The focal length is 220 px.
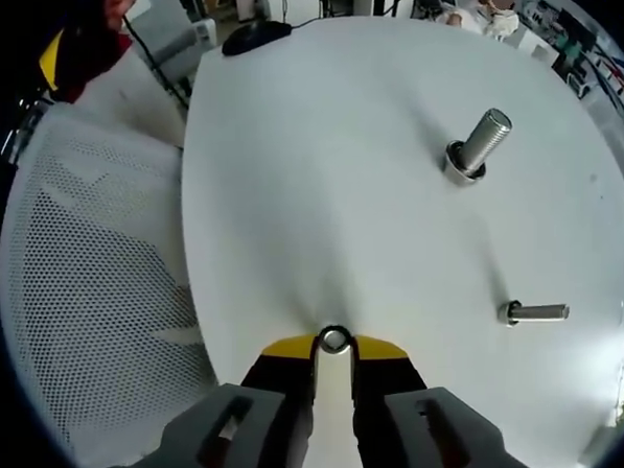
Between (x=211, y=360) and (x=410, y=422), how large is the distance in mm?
131

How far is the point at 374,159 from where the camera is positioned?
152 mm

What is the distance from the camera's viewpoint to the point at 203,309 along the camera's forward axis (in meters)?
0.13

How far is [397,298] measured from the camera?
0.403 feet

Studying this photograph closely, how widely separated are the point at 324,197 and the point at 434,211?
0.08 meters

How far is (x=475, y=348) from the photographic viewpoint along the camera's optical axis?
4.13 inches

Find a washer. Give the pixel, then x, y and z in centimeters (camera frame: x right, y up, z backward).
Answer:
(336,342), at (1.4, -6.3, -11.9)

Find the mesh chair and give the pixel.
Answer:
(89, 257)

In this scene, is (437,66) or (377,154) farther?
(437,66)

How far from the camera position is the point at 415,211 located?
13.7cm

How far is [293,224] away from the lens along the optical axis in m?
0.14

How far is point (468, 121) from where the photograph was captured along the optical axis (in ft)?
0.52

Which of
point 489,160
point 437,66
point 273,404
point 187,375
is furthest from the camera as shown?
point 437,66

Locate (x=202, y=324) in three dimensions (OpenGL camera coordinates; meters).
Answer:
(-0.076, -0.061, -0.130)

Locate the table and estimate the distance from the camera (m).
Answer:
(328, 142), 0.161 m

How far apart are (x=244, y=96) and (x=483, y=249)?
0.844ft

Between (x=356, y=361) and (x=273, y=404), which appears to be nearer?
(x=273, y=404)

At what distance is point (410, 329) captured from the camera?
11.6 cm

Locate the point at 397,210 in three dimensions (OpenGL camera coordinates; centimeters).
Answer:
(5.7, 1.6, -13.9)

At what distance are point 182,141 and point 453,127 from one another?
267 millimetres
